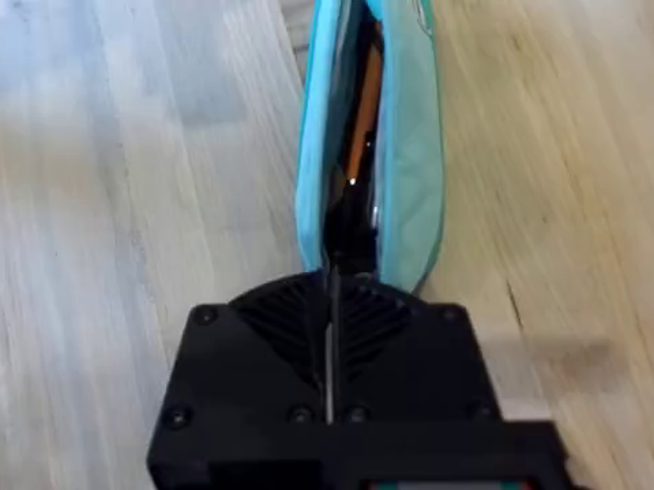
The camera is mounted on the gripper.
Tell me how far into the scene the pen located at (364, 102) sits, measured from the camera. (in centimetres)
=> 28.5 cm.
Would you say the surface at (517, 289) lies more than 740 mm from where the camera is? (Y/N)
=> N.
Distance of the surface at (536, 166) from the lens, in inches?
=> 12.6 in.
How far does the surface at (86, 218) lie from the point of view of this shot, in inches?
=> 14.0 in.
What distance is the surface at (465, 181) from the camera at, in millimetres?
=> 323 mm.
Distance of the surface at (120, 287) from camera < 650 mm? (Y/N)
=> Y.
